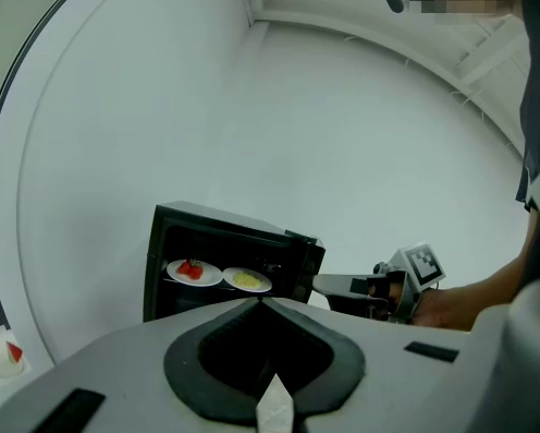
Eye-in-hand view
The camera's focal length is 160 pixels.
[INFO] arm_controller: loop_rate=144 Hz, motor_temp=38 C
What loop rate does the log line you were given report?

144 Hz

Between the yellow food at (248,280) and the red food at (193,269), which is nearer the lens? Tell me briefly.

The red food is in front.

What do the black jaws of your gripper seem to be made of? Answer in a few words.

Plastic or rubber

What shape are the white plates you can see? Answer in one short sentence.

The plates are round.

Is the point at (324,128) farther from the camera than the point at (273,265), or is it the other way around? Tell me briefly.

The point at (324,128) is the farther one.

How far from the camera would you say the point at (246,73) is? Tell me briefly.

Around 100.7 cm.

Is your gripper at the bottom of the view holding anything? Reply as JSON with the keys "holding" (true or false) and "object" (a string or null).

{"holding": false, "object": null}

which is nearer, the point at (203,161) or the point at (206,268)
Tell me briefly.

The point at (206,268) is closest.

